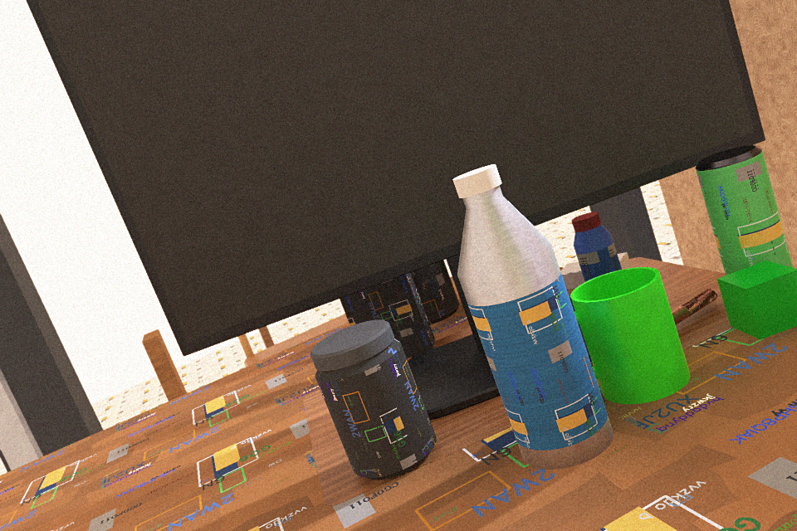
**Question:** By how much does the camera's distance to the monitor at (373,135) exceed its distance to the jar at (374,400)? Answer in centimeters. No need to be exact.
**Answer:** 13 cm.

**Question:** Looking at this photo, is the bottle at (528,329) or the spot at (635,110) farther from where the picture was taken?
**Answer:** The spot at (635,110).

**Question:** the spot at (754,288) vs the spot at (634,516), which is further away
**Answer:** The spot at (754,288).

